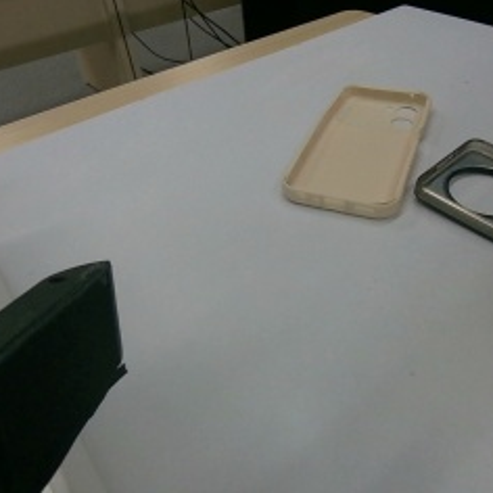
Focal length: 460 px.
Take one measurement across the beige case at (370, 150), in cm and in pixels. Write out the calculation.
Real size ≈ 8.2 cm
Edge pixels: (312, 134), (410, 162)
Size in the image = √((410 - 312)² + (162 - 134)²) = 102 px
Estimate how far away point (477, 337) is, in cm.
22.7
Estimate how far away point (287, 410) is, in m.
0.20
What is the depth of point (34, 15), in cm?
139.1
